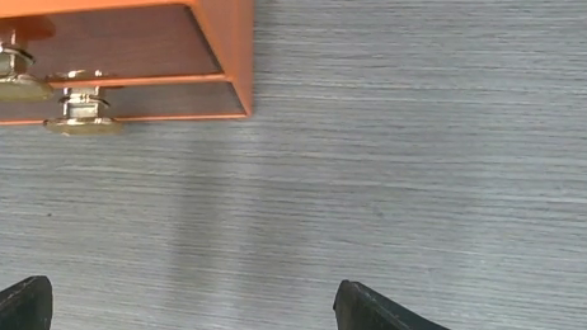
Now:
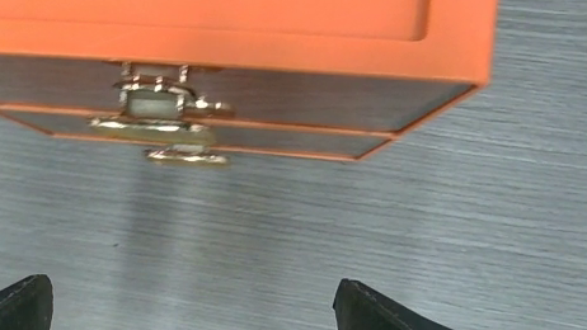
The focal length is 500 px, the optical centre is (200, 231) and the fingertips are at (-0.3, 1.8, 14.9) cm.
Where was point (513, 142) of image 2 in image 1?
[393, 84]
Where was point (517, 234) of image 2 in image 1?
[406, 170]
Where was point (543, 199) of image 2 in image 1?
[426, 135]
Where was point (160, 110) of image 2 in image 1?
out of view
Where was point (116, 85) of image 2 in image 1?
out of view
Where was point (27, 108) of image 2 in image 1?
out of view
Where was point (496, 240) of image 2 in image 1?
[385, 178]
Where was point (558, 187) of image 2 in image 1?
[440, 122]
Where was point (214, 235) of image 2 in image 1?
[131, 197]
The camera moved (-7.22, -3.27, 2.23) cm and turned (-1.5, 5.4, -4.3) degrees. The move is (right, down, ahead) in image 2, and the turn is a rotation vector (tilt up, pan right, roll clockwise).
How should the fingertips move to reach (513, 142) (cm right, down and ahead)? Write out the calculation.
In image 1: (393, 84)
Lens distortion: small
Without the rotation = (393, 84) rotated by (1.5, -5.4, 4.3) degrees = (352, 87)
Parallax in x = 352 − 513 = -161 px
Pixels from centre = 352 − 200 = 152 px
Depth = (focal length × move right − pixels from centre × move ahead) / parallax = (500 × (-7.22) − 152 × 2.23) / (-161) = (-3610 − 338.96) / (-161) = -3948.96 / (-161) = 24.5 cm
Right of the camera ≈ 15.6 cm
Down from the camera ≈ -4.4 cm
Offset = (right, down, depth) − fingertips = (15.6, -4.4, 24.5) − (-0.3, 1.8, 14.9) = (15.9, -6.2, 9.6) cm
Between the fingers? no
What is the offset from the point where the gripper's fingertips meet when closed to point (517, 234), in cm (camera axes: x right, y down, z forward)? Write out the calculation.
In image 1: (406, 170)
Lens distortion: small
Without the rotation = (406, 170) rotated by (1.5, -5.4, 4.3) degrees = (358, 172)
Parallax in x = 358 − 517 = -159 px
Pixels from centre = 358 − 200 = 158 px
Depth = (focal length × move right − pixels from centre × move ahead) / parallax = (500 × (-7.22) − 158 × 2.23) / (-159) = (-3610 − 352.34) / (-159) = -3962.34 / (-159) = 24.9 cm
Right of the camera ≈ 16.0 cm
Down from the camera ≈ 0.1 cm
Offset = (right, down, depth) − fingertips = (16.0, 0.1, 24.9) − (-0.3, 1.8, 14.9) = (16.3, -1.7, 10.0) cm
Between the fingers? no
